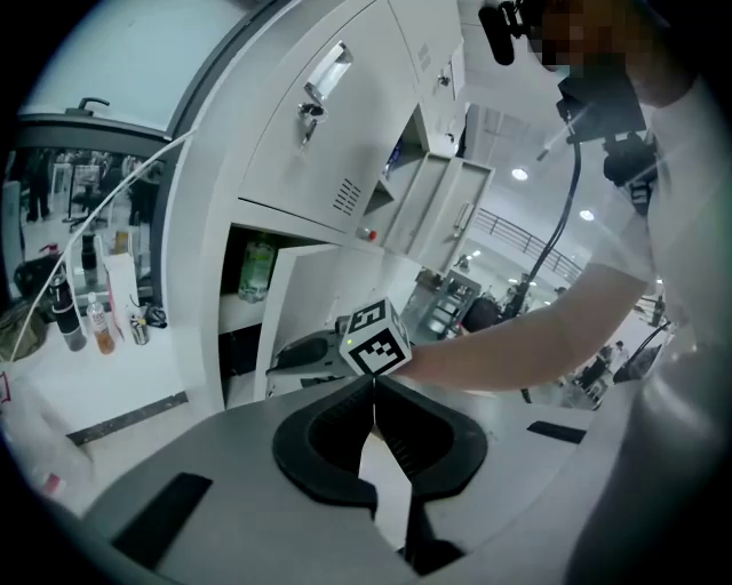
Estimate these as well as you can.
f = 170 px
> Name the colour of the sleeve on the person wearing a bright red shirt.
The sleeve is white, not red.
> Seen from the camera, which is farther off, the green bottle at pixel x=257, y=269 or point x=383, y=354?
the green bottle at pixel x=257, y=269
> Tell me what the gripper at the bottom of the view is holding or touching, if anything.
The black jaws don't appear to be holding any object.
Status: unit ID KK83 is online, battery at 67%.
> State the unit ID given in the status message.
KK83
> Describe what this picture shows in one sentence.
A fisheye view from a gripper shows pale metal lockers with some doors open, a person's arm beside a cube with black-and-white markers, and a counter with bottles on the left.
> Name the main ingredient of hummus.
Chickpeas
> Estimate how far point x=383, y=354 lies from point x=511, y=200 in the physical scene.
7103 millimeters
